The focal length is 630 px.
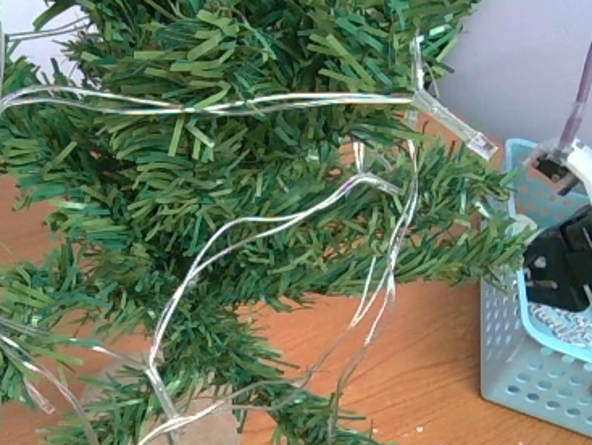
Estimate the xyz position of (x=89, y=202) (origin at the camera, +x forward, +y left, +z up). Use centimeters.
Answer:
(20.7, 6.9, 0.7)

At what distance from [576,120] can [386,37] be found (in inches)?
16.56

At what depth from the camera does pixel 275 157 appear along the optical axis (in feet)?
0.684

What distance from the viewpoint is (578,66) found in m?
0.831

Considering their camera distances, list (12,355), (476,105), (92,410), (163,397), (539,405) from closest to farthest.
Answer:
(12,355), (163,397), (92,410), (539,405), (476,105)

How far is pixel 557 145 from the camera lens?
51.6 centimetres

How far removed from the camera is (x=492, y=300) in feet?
1.743

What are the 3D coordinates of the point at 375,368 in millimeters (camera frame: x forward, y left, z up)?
(483, -59, -111)

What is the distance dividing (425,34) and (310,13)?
0.104 ft

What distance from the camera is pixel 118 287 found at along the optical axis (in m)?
0.209

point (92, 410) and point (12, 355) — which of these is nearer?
point (12, 355)

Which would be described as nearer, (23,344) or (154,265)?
(23,344)

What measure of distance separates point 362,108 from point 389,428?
0.312 meters

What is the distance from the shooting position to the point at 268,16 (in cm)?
19.1

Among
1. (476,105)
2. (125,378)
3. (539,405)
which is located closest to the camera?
(125,378)

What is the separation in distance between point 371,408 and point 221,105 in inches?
13.13

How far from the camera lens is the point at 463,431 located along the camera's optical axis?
45.8 centimetres

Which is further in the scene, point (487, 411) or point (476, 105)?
point (476, 105)

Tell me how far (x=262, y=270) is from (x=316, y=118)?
9.5 cm

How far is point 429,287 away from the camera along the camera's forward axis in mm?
576

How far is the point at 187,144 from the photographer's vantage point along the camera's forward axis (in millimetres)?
197

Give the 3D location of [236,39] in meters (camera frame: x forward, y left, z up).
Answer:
(0.148, 0.014, 0.042)

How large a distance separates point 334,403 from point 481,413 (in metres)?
0.287
